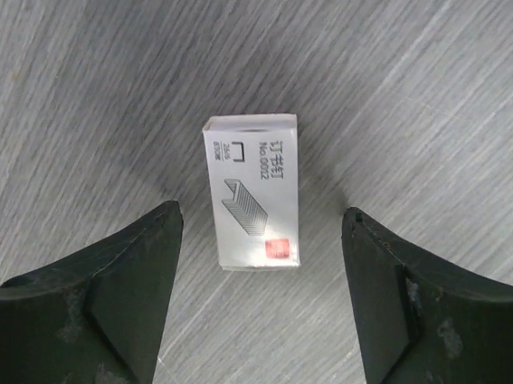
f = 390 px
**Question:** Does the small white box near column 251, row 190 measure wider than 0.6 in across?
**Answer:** Yes.

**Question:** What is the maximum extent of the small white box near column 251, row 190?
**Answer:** 5.7 cm end to end.

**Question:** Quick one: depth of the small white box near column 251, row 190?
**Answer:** The camera is 13.5 cm from the small white box near column 251, row 190.

